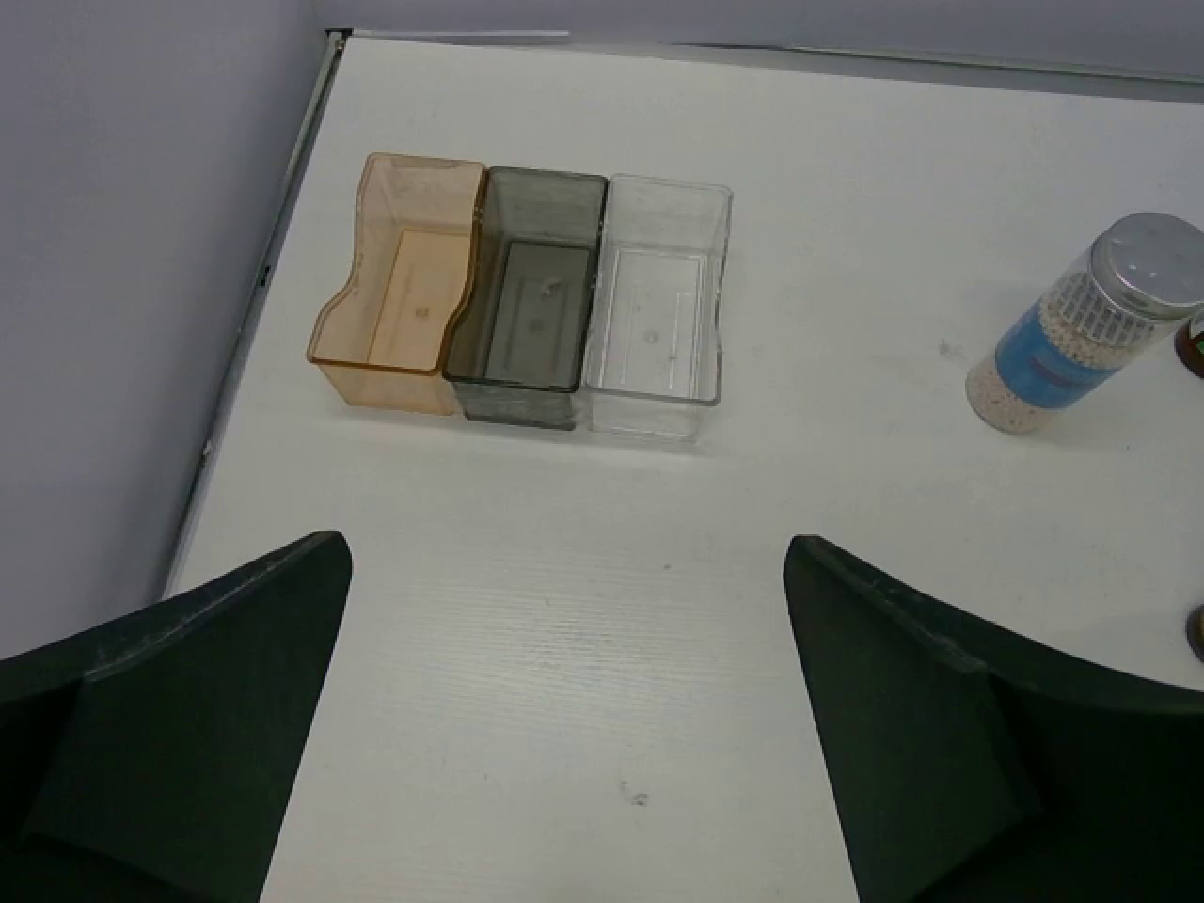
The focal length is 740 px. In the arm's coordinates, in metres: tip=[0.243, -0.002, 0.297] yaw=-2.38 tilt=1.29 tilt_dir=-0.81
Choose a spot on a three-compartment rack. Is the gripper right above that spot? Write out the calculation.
Three-compartment rack: pixel (527, 301)
Spot straight below the gripper: (580, 696)
Gap right in the picture ≈ -0.041 m
Gap up in the picture ≈ 0.264 m
Picture right, in the arm's axes = (cos(yaw), sin(yaw)) = (cos(-2.38), sin(-2.38)) = (-0.724, -0.690)
Picture up, in the arm's axes = (-sin(yaw), cos(yaw)) = (0.690, -0.724)
Move = gap right × picture right + gap up × picture up = -0.041 × (-0.724, -0.690) + 0.264 × (0.690, -0.724) = (0.212, -0.163) m
New position = tip + move = (0.243, -0.002) + (0.212, -0.163) = (0.455, -0.165) m
Length of the move = √(0.212² + (-0.163)²) = 0.267 m
Lined up (within 0.02 m)? 0.267 ≥ 0.02, so no
